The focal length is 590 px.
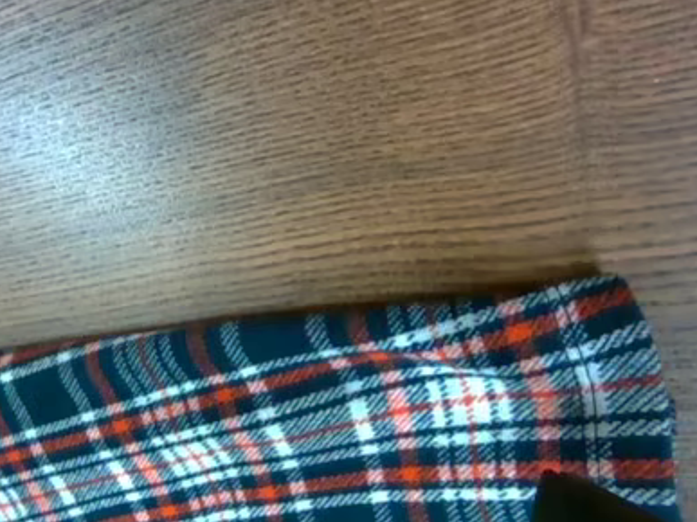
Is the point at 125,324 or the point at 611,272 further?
the point at 125,324

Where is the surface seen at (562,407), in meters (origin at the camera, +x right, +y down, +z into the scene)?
(0.053, 0.037, 0.152)

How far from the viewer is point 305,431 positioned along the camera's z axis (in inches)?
6.84

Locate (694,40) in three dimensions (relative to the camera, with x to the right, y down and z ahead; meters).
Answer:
(0.076, -0.049, 0.142)

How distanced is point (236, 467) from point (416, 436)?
0.061 metres

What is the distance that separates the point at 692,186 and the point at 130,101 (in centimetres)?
15.1

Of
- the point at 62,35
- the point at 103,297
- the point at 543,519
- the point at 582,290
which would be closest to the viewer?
the point at 543,519

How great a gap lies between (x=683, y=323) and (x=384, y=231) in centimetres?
7.8

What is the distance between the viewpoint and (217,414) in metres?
0.177

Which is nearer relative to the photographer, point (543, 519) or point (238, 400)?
point (543, 519)

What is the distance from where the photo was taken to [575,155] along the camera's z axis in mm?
153

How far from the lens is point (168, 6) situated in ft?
0.528

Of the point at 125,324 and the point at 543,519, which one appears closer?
the point at 543,519

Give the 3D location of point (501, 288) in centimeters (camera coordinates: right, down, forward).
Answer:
(4.1, 0.8, 16.5)

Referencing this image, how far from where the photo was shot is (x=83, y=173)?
180 millimetres

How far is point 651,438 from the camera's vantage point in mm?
138

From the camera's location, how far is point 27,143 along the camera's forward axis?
0.592 feet

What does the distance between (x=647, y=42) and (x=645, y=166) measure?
1.10 inches

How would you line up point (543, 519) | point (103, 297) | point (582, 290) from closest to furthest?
point (543, 519) → point (582, 290) → point (103, 297)

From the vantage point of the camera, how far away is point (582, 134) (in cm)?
15.1

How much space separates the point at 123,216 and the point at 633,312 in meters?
0.144

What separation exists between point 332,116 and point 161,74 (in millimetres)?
52

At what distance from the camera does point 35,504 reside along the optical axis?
7.99 inches
